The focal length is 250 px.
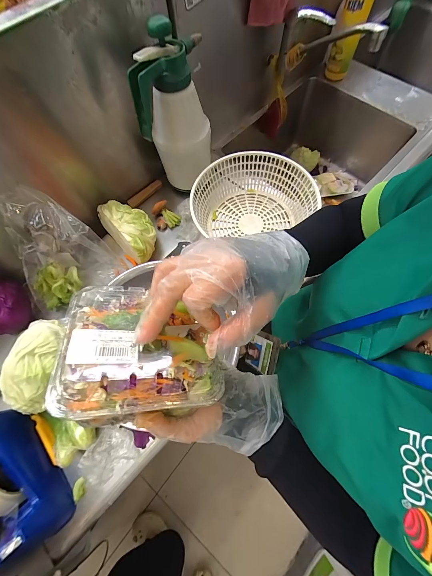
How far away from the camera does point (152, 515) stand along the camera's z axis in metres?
1.065

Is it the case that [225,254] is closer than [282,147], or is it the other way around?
[225,254]

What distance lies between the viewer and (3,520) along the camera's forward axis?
0.367m

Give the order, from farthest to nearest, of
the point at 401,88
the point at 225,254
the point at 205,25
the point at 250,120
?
1. the point at 401,88
2. the point at 250,120
3. the point at 205,25
4. the point at 225,254

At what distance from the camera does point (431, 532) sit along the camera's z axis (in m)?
0.156

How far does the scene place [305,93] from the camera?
868mm

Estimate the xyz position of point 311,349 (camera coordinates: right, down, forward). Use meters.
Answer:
(0.106, 0.068, 0.282)

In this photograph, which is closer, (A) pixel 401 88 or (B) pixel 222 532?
(A) pixel 401 88

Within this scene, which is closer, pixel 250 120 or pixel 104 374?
pixel 104 374

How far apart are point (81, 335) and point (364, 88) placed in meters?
1.133

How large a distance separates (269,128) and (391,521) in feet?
3.014

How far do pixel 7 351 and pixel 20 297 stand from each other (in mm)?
153

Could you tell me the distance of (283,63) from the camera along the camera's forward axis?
0.666 meters

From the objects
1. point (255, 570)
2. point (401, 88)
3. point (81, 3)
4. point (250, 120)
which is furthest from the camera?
point (255, 570)

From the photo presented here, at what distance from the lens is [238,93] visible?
743 mm

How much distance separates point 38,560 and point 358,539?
1.518 feet

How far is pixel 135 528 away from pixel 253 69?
1.653 meters

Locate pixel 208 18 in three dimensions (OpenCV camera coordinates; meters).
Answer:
(-0.016, -0.554, 0.519)

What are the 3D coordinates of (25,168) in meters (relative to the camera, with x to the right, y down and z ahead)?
(-0.547, -0.344, 0.726)

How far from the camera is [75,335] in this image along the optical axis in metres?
0.195

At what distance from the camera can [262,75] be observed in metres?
0.723

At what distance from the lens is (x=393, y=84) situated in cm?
86.2

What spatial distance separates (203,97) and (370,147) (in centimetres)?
64.4
